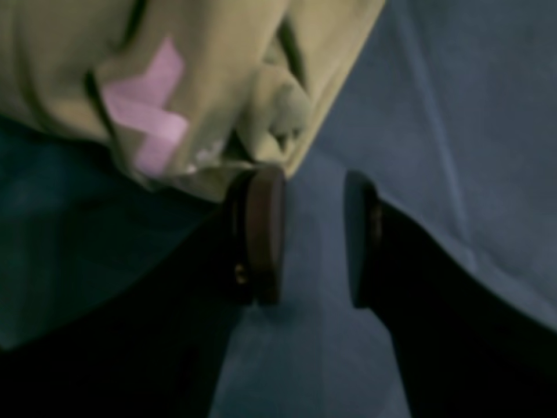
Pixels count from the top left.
Distance of pixel (356,142) from the lens? Report lengths in cm.
13.3
Say whether pixel (517,182) is located less than 20cm from the camera that shot this. Reply YES or NO.
YES
From where this photo was taken, how far away is pixel (349,109)? Report lengths in cm.
13.5
Please report the distance between the lens and pixel (314,338). Report lengths in cm.
13.4
What's the z-distance of pixel (237,360) from the camera? Report lengths in cm.
13.8
What is the true 3D distance from pixel (349,109) to pixel (447,29)? Report lengths in cm.
5.5
What depth does the camera see pixel (256,383) at? Report lengths in cm.
13.7
